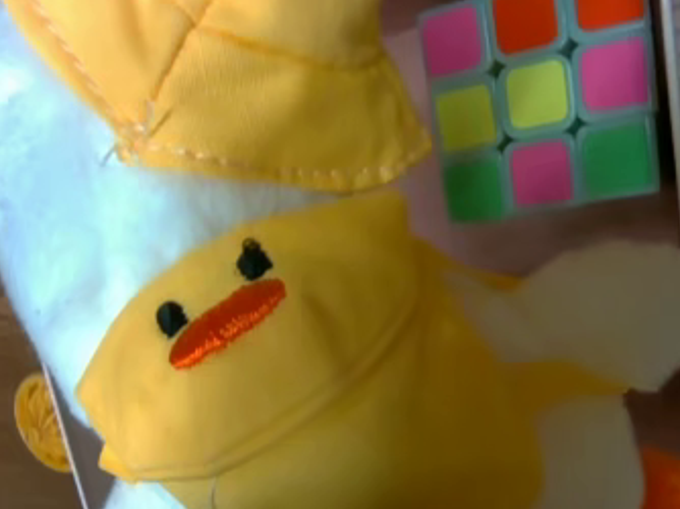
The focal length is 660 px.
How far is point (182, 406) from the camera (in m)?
0.066
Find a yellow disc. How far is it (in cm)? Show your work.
Location: (35, 406)
Edges: (26, 379), (49, 466)
Size in the image = sqrt((49 - 26)^2 + (466 - 379)^2) = 90 px
Actual size: about 4.4 cm
Distance from the camera = focal length * actual size / size in the image = 660 * 4.4 / 90 = 32.3 cm
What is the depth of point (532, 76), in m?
0.162
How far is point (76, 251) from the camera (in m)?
0.073
